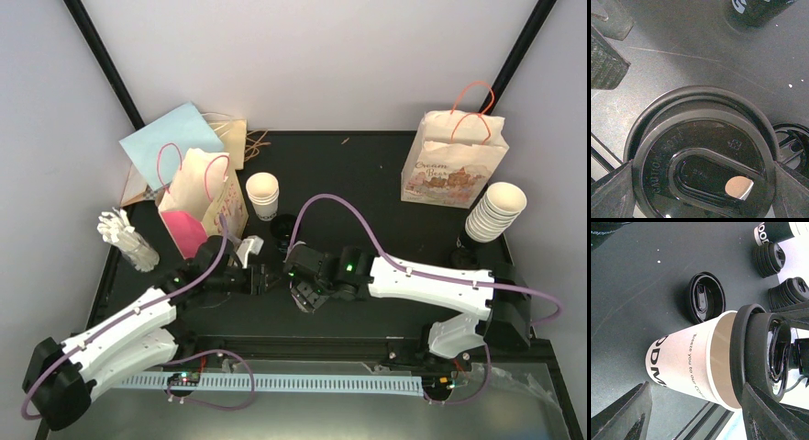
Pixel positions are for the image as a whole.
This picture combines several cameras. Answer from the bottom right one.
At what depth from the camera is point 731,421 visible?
31.8cm

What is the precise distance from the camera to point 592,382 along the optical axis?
167mm

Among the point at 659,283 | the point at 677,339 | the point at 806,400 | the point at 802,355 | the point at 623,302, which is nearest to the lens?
the point at 677,339

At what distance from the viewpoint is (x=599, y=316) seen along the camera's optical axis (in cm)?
18.0

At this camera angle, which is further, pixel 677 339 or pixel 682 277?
pixel 682 277

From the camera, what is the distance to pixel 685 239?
294mm

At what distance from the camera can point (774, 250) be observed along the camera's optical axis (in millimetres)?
462

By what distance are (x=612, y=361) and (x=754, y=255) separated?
458 millimetres

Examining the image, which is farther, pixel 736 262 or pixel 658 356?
pixel 736 262

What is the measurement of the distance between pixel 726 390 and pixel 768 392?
0.031 m

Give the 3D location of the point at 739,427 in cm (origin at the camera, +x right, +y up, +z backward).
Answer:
(7.4, -18.3, -33.4)

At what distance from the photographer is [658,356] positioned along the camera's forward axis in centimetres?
18.9

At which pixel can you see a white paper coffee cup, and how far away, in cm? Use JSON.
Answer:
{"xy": [686, 363], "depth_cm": 15.0}

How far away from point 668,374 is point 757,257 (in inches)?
17.11

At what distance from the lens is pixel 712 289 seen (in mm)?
307

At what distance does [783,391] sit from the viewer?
0.148 m

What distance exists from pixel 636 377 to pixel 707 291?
181mm

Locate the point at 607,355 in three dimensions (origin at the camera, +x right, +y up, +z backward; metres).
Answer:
(-0.096, -0.025, -0.181)
